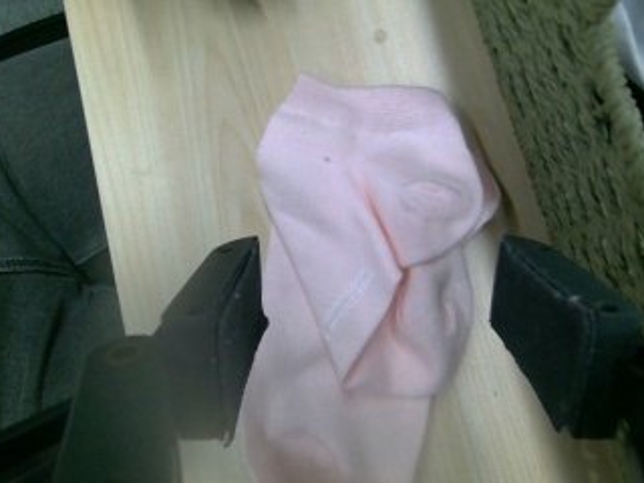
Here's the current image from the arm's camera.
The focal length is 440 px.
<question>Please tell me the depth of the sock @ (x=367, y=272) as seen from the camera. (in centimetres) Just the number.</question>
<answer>16.7</answer>
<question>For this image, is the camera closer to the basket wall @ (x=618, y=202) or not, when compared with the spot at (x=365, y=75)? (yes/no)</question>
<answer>Yes.</answer>
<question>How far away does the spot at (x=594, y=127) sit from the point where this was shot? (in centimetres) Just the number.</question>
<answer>12.2</answer>
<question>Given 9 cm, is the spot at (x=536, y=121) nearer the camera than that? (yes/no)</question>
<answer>No.</answer>
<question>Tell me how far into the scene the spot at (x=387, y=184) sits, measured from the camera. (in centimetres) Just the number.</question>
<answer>16.6</answer>
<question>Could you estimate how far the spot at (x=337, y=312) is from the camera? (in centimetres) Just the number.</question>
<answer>17.0</answer>
